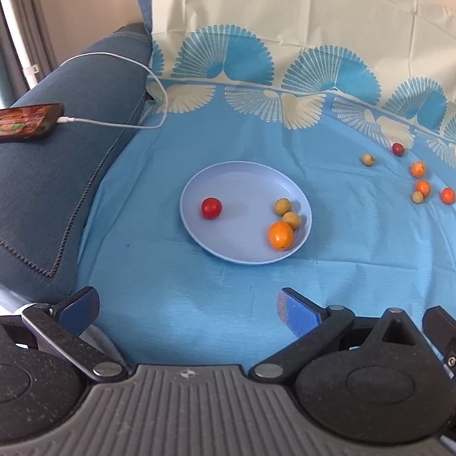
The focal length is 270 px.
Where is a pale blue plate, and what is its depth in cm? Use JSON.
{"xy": [234, 176], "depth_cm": 43.5}
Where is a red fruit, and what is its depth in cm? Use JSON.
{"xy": [211, 208], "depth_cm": 38.0}
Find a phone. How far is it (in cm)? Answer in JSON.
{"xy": [14, 123], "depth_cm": 29.7}
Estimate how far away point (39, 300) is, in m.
0.284
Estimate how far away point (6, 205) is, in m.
0.250
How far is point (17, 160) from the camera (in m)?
0.277
